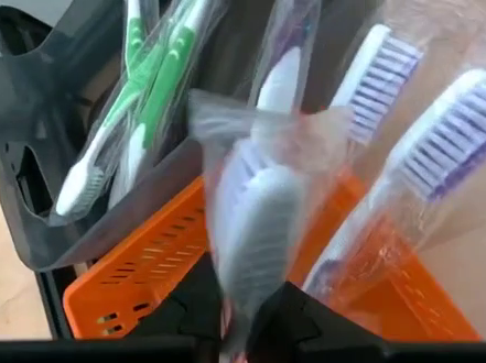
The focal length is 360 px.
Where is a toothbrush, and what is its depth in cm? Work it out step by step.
Location: (382, 66)
Opposite edges: (348, 70), (396, 98)
Apparent span = √((396 − 348)² + (98 − 70)²) = 56 px
True span ≈ 1.5 cm
Depth = focal length × true span ÷ apparent span = 360 × 1.5 ÷ 56 = 9.6 cm
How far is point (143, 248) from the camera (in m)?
0.174
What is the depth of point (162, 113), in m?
0.177
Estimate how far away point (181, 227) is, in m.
0.169
